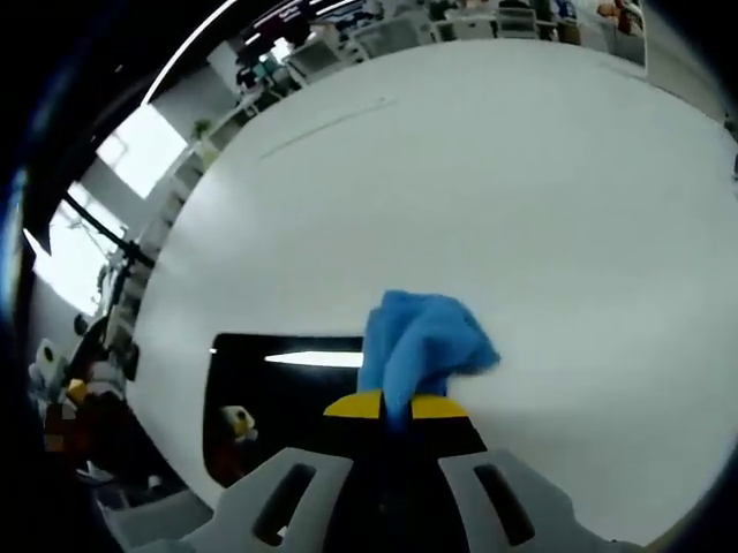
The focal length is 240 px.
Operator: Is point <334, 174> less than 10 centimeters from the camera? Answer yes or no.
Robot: No.
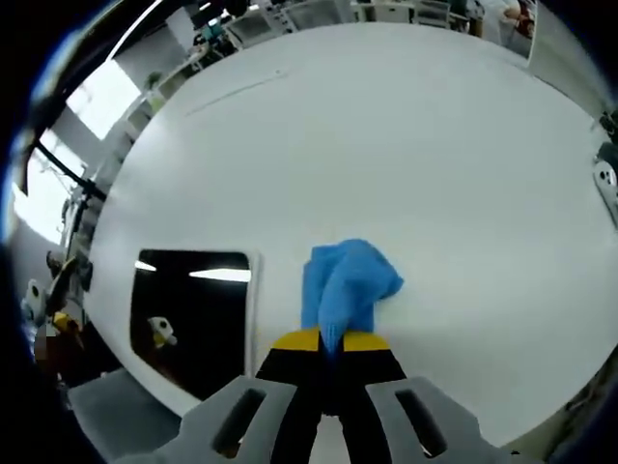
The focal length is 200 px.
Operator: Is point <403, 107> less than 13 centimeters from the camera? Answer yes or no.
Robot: No.
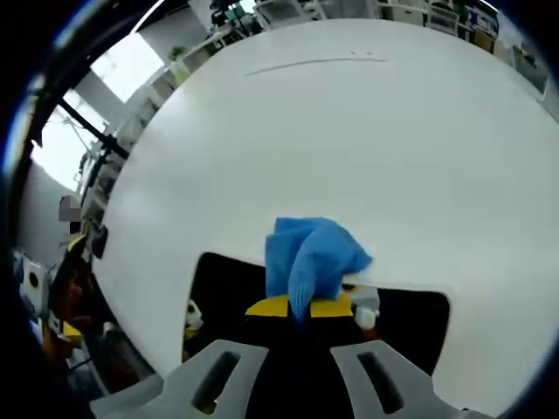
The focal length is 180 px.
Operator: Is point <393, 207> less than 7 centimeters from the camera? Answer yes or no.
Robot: No.
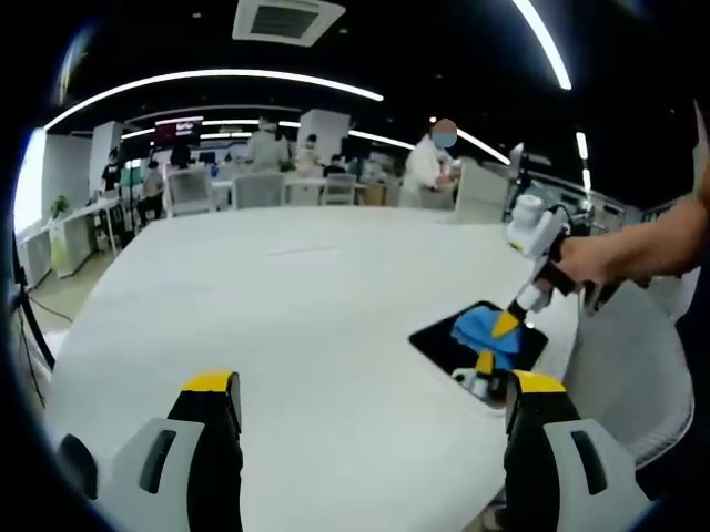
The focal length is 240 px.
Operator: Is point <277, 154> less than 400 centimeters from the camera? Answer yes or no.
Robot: Yes.
